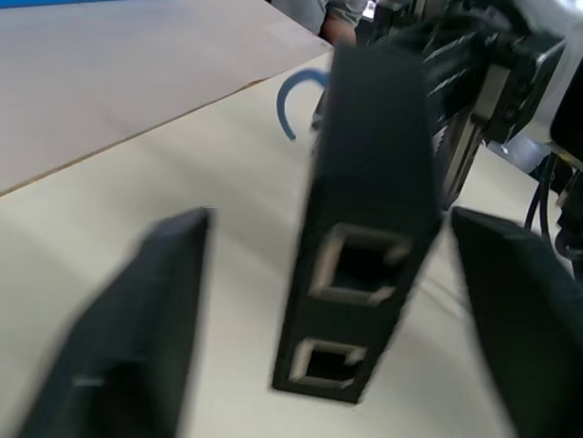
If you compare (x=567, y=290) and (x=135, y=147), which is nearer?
(x=567, y=290)

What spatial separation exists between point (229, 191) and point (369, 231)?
10.66 inches

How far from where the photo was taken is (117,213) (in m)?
0.277

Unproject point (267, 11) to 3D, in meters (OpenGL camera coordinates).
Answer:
(-0.036, 0.304, -0.697)

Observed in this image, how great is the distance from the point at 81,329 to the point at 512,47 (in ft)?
0.502

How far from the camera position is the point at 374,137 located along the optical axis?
83mm

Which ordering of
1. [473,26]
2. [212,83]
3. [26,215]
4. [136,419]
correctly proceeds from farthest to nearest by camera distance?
[212,83] > [26,215] > [473,26] > [136,419]

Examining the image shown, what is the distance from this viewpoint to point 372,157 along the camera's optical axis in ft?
0.261

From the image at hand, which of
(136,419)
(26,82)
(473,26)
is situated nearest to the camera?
(136,419)

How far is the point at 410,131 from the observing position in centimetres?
8.5

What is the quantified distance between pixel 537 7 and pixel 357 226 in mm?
140

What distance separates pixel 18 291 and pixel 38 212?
0.052 m

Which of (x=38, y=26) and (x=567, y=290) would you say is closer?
(x=567, y=290)

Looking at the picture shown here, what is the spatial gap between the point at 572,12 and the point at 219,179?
0.787 feet

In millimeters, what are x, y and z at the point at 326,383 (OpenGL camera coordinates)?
(7, -34, -100)

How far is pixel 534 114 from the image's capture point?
0.579ft

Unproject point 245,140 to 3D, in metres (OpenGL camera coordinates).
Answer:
(-0.039, 0.066, -0.401)

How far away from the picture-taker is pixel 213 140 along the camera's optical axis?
37.9 cm

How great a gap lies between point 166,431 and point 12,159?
0.796 feet

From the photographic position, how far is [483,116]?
0.176m

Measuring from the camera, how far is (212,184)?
33.8 cm

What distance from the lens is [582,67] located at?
16.0 centimetres

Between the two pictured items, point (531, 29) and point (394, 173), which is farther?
point (531, 29)
